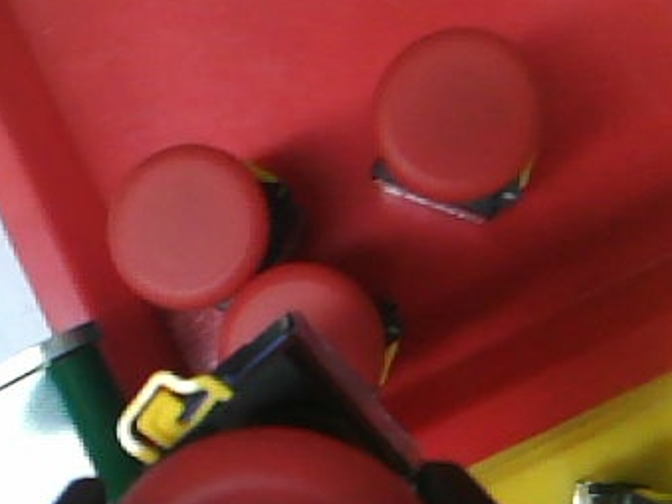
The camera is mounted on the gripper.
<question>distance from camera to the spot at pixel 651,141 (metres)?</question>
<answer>The depth is 0.293 metres.</answer>
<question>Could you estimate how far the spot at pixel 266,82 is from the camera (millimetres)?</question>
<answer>I'd estimate 302 millimetres.</answer>
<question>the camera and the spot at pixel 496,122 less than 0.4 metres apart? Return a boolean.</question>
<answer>true</answer>
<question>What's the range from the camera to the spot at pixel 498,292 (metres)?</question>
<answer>I'd say 0.292 metres.</answer>
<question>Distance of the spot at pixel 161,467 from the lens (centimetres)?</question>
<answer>9.5 centimetres, roughly.</answer>
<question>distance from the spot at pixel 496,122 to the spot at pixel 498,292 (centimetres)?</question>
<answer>It's about 8.3 centimetres.</answer>
